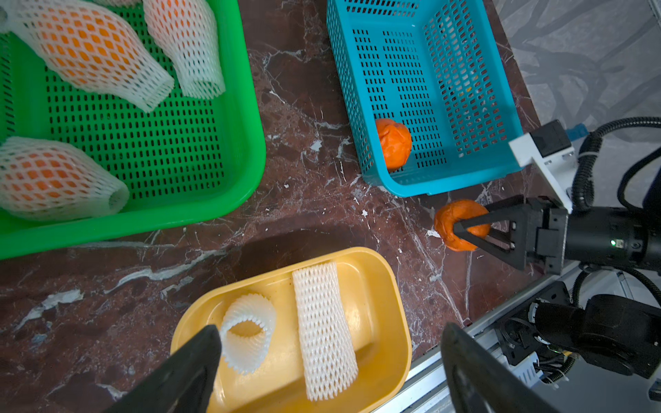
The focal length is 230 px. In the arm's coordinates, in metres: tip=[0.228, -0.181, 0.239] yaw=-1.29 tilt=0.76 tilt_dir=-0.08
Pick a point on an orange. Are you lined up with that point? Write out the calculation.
Orange: pixel (396, 139)
Where the gripper would land, going straight down: (274, 286)
Error right in the image ≈ 0.145 m
Error up in the image ≈ 0.180 m
Image right, in the arm's axes = (cos(yaw), sin(yaw)) = (cos(-1.29), sin(-1.29)) = (0.277, -0.961)
Image up, in the arm's axes = (-sin(yaw), cos(yaw)) = (0.961, 0.277)
Move = error right * image right + error up * image up = 0.145 * (0.277, -0.961) + 0.180 * (0.961, 0.277) = (0.213, -0.089) m
Goal = tip + move = (0.228, -0.181) + (0.213, -0.089) = (0.441, -0.270) m
Distance to move = sqrt(0.213^2 + (-0.089)^2) = 0.231 m
Lined up (within 0.02 m)? 0.231 >= 0.02, so no
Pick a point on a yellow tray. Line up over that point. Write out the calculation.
Yellow tray: pixel (269, 390)
Where the gripper would land, going straight down: (274, 286)
Error right in the image ≈ 0.001 m
Error up in the image ≈ -0.114 m
Image right, in the arm's axes = (cos(yaw), sin(yaw)) = (cos(-1.29), sin(-1.29)) = (0.277, -0.961)
Image up, in the arm's axes = (-sin(yaw), cos(yaw)) = (0.961, 0.277)
Move = error right * image right + error up * image up = 0.001 * (0.277, -0.961) + (-0.114) * (0.961, 0.277) = (-0.109, -0.033) m
Goal = tip + move = (0.228, -0.181) + (-0.109, -0.033) = (0.119, -0.214) m
Distance to move = sqrt((-0.109)^2 + (-0.033)^2) = 0.114 m
Lined up already (within 0.02 m)? 0.114 >= 0.02, so no
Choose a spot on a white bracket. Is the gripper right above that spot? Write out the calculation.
White bracket: pixel (558, 167)
Where the gripper would land, going straight down: (274, 286)
Error right in the image ≈ 0.273 m
Error up in the image ≈ 0.121 m
Image right, in the arm's axes = (cos(yaw), sin(yaw)) = (cos(-1.29), sin(-1.29)) = (0.277, -0.961)
Image up, in the arm's axes = (-sin(yaw), cos(yaw)) = (0.961, 0.277)
Move = error right * image right + error up * image up = 0.273 * (0.277, -0.961) + 0.121 * (0.961, 0.277) = (0.192, -0.229) m
Goal = tip + move = (0.228, -0.181) + (0.192, -0.229) = (0.420, -0.410) m
Distance to move = sqrt(0.192^2 + (-0.229)^2) = 0.299 m
Lined up (within 0.02 m)? 0.299 >= 0.02, so no
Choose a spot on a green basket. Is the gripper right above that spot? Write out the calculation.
Green basket: pixel (187, 154)
Where the gripper would land, going straight down: (274, 286)
Error right in the image ≈ -0.118 m
Error up in the image ≈ 0.154 m
Image right, in the arm's axes = (cos(yaw), sin(yaw)) = (cos(-1.29), sin(-1.29)) = (0.277, -0.961)
Image up, in the arm's axes = (-sin(yaw), cos(yaw)) = (0.961, 0.277)
Move = error right * image right + error up * image up = -0.118 * (0.277, -0.961) + 0.154 * (0.961, 0.277) = (0.115, 0.156) m
Goal = tip + move = (0.228, -0.181) + (0.115, 0.156) = (0.343, -0.025) m
Distance to move = sqrt(0.115^2 + 0.156^2) = 0.194 m
Lined up (within 0.02 m)? 0.194 >= 0.02, so no
